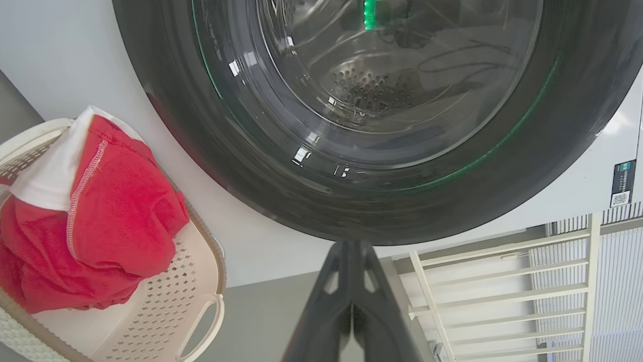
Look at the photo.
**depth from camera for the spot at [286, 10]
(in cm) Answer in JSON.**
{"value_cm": 37.5}

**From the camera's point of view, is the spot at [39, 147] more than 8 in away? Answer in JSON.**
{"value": true}

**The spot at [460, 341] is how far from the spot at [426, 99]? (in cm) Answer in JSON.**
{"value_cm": 163.8}

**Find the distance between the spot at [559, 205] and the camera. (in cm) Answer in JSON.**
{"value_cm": 36.5}

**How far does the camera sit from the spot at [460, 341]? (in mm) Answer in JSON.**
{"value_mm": 1578}

